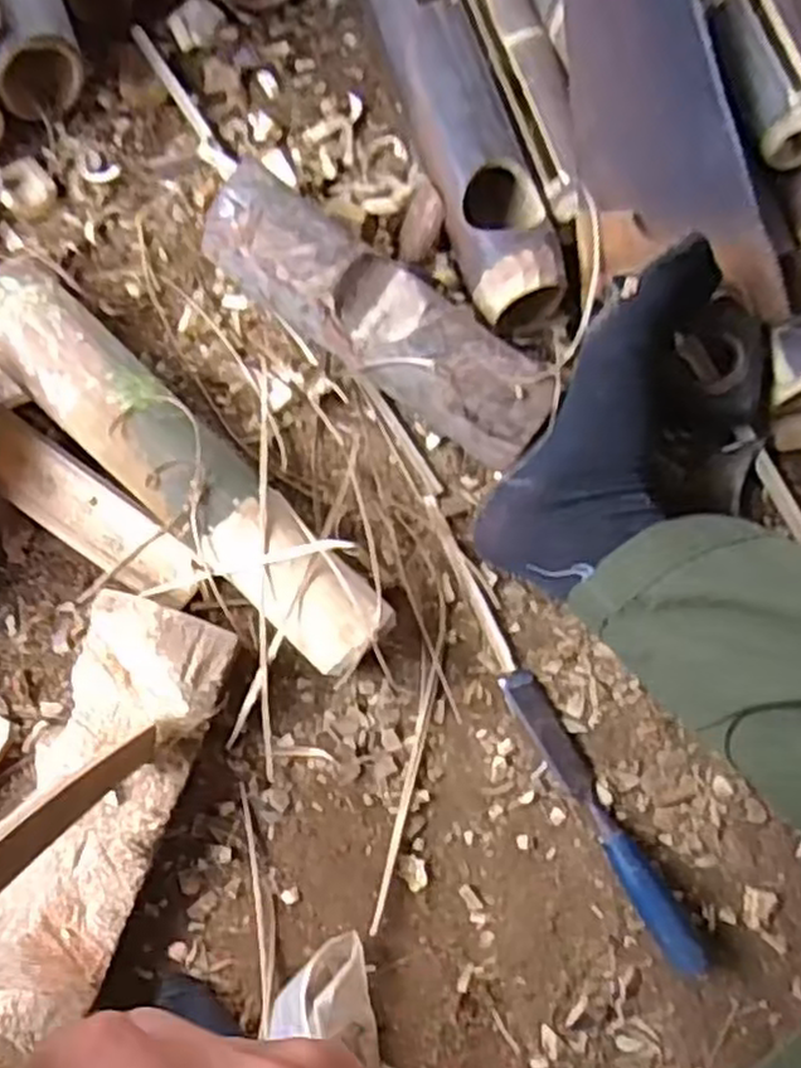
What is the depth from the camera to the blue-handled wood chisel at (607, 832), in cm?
58.8
